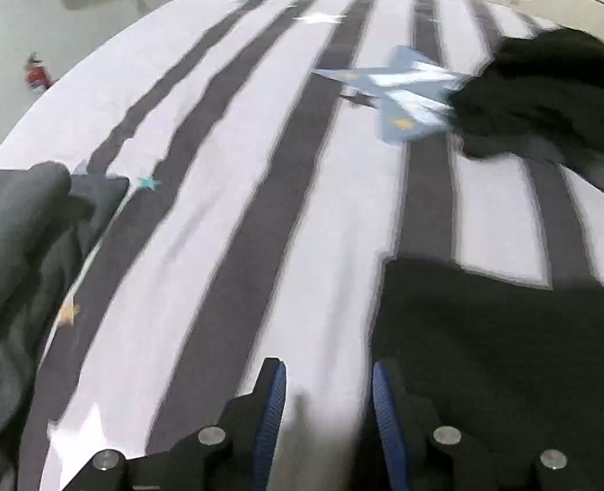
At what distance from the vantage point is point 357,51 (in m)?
0.37

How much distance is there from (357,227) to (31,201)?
0.705ft

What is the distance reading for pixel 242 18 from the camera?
49.2 cm

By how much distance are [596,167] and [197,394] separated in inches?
13.11

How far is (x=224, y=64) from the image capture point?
15.05 inches

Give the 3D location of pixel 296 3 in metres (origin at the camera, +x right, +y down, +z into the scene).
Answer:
(-0.020, -0.425, 0.521)

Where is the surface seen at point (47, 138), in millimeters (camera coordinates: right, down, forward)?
(-324, -141, 353)

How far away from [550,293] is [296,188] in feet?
0.58

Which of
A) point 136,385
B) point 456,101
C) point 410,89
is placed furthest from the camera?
point 410,89

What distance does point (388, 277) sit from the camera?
0.632 ft

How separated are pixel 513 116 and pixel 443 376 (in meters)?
0.22

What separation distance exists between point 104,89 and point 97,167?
194 millimetres

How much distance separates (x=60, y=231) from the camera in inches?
8.19

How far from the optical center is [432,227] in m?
0.21

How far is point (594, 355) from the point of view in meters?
0.14

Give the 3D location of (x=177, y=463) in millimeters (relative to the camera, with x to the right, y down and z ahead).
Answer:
(-28, 45, 62)

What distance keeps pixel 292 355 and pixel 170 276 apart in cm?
9.2

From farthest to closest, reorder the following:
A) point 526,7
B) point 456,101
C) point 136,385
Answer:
point 526,7 > point 456,101 > point 136,385

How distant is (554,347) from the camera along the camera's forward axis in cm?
14.6

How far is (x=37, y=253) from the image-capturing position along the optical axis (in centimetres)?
19.0

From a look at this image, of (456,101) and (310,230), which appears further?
(456,101)

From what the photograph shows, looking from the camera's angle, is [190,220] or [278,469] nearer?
[278,469]

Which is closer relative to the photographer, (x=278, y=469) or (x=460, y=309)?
(x=278, y=469)
